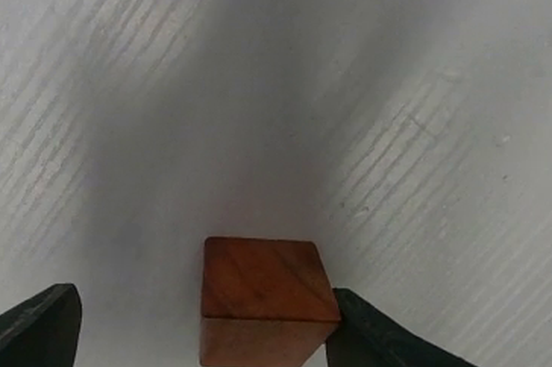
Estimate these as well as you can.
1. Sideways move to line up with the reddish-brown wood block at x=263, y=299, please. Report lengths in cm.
Right 1.5 cm
